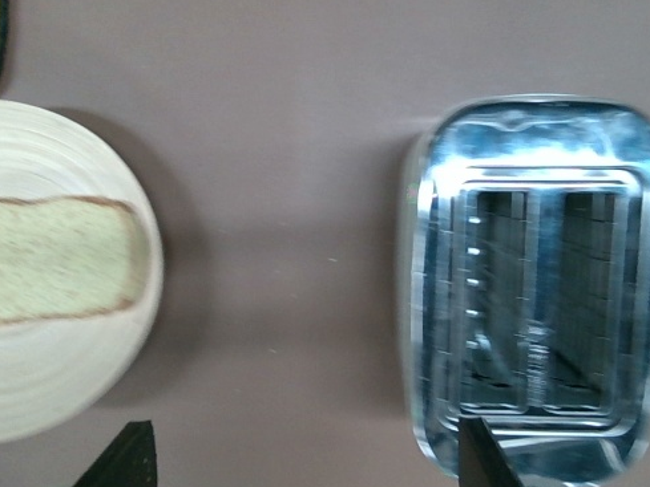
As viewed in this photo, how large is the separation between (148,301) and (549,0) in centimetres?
45.8

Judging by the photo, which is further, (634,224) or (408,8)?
(408,8)

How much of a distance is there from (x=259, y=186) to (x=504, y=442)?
30.6cm

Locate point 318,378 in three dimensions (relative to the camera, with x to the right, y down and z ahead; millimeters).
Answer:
(-6, 135, 512)

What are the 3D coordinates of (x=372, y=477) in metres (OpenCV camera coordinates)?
(0.049, 0.238, 0.520)

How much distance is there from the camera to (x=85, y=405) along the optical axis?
50.4cm

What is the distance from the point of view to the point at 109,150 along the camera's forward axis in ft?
1.527

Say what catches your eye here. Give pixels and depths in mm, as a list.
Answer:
- toaster [536,305]: 311 mm

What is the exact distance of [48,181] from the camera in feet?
1.590

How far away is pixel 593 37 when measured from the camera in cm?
45.4

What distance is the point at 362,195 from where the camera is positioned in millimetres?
487

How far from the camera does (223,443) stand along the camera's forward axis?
0.529 meters

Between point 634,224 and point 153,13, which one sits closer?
point 634,224

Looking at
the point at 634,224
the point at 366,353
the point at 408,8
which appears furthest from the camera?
the point at 366,353

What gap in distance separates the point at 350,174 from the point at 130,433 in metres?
0.372

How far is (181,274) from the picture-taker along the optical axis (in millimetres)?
512

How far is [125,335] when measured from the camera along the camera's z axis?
49.3 cm

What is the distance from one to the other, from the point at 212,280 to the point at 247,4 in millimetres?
263
